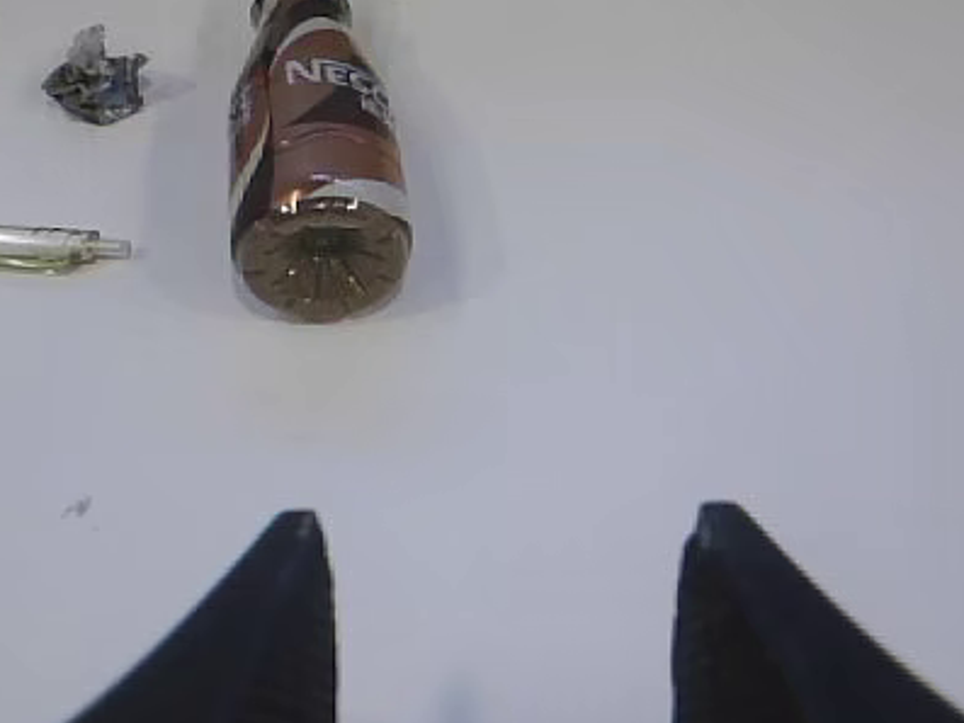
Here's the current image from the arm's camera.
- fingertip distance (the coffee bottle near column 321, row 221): 256 mm.
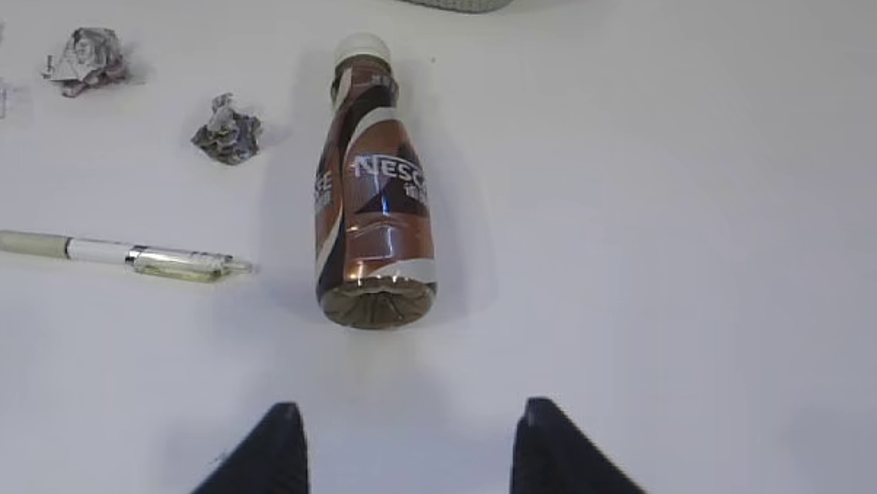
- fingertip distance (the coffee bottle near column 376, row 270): 200 mm.
